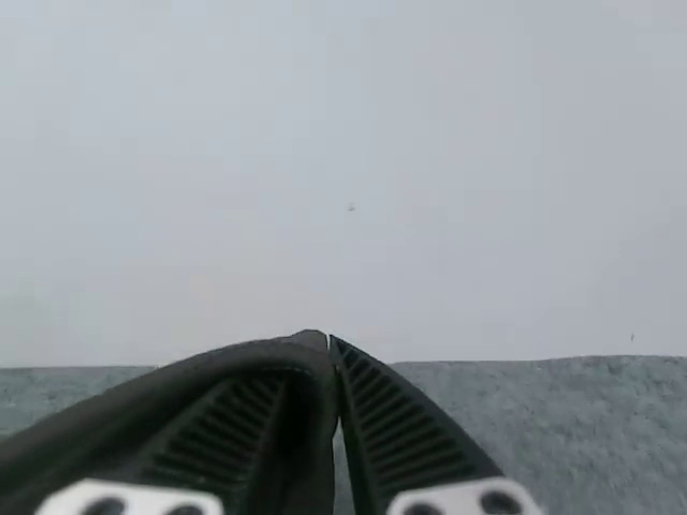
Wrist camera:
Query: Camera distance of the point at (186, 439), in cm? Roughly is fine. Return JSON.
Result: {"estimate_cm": 9}
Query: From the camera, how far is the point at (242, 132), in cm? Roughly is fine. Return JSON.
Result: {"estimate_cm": 34}
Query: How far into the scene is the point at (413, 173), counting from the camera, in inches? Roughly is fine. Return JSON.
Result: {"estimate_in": 14}
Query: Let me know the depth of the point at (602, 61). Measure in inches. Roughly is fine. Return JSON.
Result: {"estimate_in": 13}
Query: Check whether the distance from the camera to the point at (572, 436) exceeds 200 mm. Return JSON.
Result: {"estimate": true}
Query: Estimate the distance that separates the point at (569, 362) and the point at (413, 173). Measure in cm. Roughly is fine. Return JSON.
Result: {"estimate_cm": 22}
